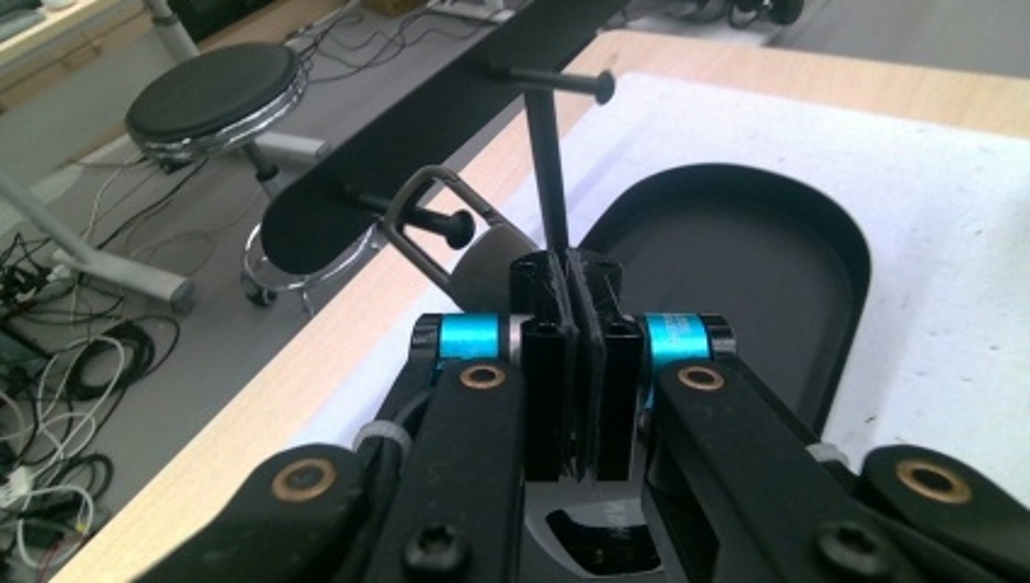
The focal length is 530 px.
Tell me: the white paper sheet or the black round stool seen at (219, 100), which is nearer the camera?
Looks like the white paper sheet.
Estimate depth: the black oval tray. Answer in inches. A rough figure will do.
Maybe 13 inches.
